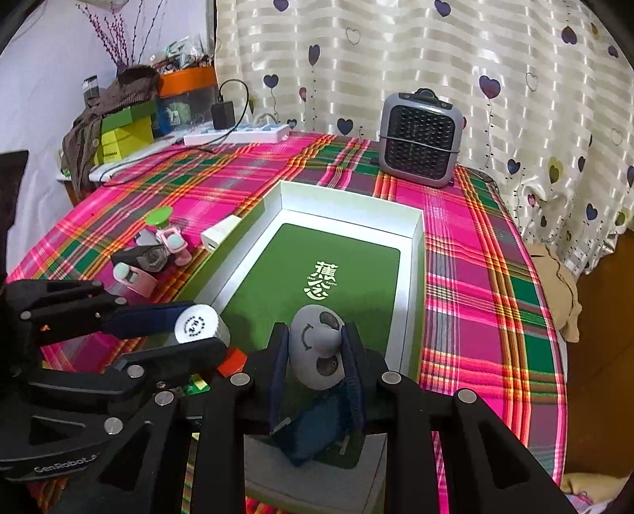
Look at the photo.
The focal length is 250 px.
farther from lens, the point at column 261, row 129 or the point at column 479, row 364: the point at column 261, row 129
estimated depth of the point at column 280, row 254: 22cm
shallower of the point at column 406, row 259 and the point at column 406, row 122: the point at column 406, row 259
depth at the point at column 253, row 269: 20cm
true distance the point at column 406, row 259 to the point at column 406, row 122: 21cm
